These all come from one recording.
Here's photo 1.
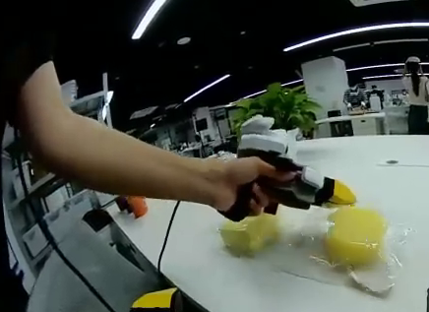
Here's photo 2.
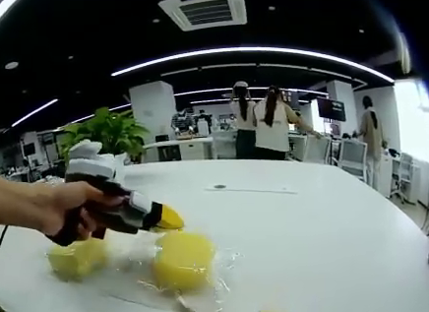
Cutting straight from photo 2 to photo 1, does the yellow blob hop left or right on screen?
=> Right
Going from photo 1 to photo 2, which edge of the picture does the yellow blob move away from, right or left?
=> Right
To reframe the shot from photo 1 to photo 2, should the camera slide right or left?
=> Right
